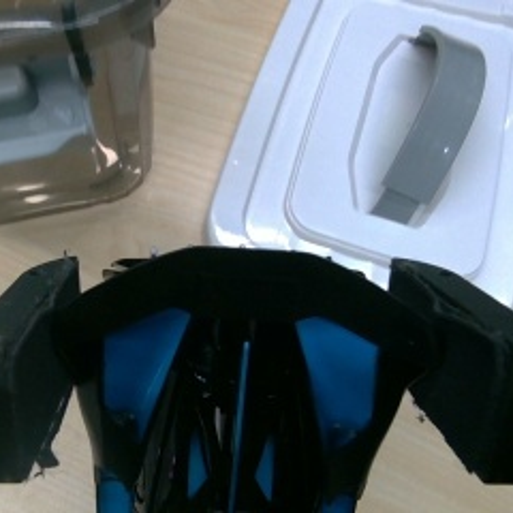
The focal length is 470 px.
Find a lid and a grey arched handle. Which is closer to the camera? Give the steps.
Lid: pixel (349, 84), depth ~ 26.5 cm
Grey arched handle: pixel (420, 169), depth ~ 21.7 cm
Compare the depths: 21.7 < 26.5
Answer: grey arched handle
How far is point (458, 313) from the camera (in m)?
0.076
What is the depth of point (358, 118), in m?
0.255
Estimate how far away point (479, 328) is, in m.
0.070
